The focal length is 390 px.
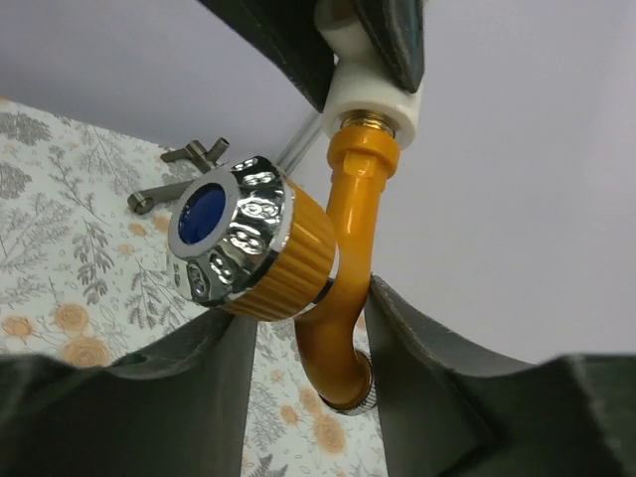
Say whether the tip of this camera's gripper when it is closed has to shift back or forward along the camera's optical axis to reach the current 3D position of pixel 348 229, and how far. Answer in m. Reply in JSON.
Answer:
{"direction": "back", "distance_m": 0.020}

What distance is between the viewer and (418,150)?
66.4 cm

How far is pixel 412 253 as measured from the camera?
657 millimetres

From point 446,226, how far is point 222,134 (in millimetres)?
436

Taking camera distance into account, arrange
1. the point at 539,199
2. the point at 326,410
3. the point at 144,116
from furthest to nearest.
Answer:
the point at 144,116, the point at 539,199, the point at 326,410

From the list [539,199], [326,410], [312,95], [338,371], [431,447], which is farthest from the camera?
[539,199]

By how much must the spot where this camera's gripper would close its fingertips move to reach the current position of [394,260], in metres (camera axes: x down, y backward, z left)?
(0.019, -0.529, -0.137)

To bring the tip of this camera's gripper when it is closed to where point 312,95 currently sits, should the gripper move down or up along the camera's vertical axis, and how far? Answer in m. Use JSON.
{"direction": "up", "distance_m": 0.075}

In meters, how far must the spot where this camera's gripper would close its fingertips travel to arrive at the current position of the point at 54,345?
0.279

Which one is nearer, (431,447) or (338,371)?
(431,447)

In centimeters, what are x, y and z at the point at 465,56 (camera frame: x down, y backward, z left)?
(-29.6, -62.2, -24.0)

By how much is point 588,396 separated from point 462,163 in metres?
0.629

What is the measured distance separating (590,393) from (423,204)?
25.20 inches

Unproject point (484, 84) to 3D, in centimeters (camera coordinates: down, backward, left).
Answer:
(-24.0, -59.8, -26.0)

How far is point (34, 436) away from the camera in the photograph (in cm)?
3.5

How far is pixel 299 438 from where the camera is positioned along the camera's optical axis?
405mm

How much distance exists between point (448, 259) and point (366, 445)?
0.304 m

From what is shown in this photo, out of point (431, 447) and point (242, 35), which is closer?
point (431, 447)

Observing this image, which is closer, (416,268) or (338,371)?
(338,371)

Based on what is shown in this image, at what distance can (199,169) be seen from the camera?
2.073ft

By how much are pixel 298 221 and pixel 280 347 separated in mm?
414

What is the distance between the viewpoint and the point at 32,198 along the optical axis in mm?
396

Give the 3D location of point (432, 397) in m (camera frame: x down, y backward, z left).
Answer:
(0.027, -0.067, -0.020)

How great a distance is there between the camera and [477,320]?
57.8 cm

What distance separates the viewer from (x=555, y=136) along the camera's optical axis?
1.739ft

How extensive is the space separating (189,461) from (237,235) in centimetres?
4.5

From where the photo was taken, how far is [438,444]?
0.221 ft
